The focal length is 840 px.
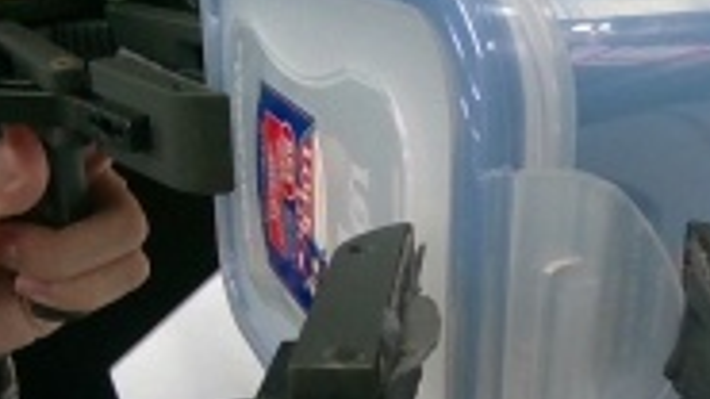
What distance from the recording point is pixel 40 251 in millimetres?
271

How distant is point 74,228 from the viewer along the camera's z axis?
0.276 meters

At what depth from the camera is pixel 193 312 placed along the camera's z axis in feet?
1.860

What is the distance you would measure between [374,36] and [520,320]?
0.047 meters

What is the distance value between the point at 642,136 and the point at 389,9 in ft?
0.123

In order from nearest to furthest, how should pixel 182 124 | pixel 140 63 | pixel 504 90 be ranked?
pixel 504 90, pixel 182 124, pixel 140 63

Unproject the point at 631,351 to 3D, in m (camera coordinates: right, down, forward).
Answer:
(0.037, 0.020, 0.108)

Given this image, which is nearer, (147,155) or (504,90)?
(504,90)

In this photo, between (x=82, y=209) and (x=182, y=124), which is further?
(x=82, y=209)

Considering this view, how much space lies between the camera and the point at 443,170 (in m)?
0.097

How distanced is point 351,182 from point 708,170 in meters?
0.057

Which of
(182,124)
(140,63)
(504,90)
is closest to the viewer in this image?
(504,90)

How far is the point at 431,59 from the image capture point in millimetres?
99

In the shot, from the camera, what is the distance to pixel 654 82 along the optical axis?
0.099 meters

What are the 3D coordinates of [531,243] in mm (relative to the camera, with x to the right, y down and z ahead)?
(20, 5, 94)

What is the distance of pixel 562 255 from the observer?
9.5cm

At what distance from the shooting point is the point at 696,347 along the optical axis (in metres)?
0.092

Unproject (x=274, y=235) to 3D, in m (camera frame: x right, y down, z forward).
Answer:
(-0.017, 0.008, 0.188)

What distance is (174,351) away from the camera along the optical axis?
0.551m

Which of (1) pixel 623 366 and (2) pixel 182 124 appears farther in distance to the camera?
(2) pixel 182 124

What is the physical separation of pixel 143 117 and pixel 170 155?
0.037 feet
